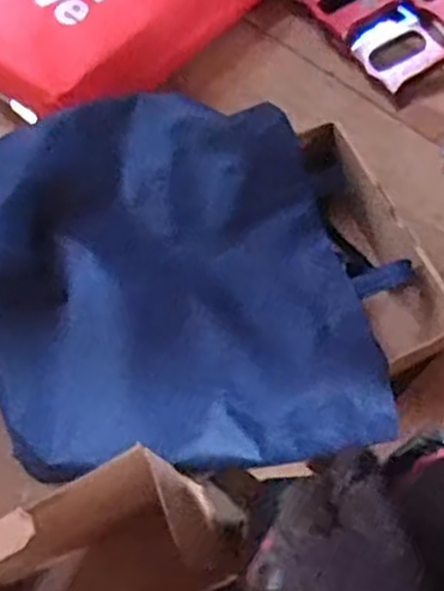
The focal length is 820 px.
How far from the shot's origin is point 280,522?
1.374 feet

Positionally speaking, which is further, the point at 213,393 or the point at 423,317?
the point at 423,317

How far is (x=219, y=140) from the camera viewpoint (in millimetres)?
807

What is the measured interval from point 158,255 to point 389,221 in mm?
236

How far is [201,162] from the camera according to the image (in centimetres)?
80.6

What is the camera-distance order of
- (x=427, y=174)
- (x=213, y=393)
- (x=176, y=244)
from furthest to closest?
1. (x=427, y=174)
2. (x=176, y=244)
3. (x=213, y=393)

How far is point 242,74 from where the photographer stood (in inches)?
40.72

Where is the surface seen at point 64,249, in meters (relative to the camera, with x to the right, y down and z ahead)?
(-0.138, -0.041, 0.741)

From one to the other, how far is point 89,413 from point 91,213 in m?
0.190

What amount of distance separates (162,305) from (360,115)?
40.6 centimetres

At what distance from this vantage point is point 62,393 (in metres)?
0.687

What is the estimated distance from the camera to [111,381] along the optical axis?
692mm

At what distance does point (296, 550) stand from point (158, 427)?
30.2 centimetres

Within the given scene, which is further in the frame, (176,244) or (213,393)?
(176,244)

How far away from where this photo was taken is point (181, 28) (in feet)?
3.147

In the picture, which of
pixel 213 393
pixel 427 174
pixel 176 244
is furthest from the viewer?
pixel 427 174

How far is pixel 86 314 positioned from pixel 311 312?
206mm

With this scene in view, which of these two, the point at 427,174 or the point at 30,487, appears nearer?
the point at 30,487

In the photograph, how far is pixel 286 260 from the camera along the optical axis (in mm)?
786

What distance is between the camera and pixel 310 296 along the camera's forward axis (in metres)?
0.774

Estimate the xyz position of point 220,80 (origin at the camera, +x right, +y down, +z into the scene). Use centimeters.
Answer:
(0.0, -27.5, 104.4)

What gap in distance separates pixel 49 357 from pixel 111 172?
7.97 inches

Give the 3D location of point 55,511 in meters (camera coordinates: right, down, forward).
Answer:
(-0.114, 0.150, 0.587)
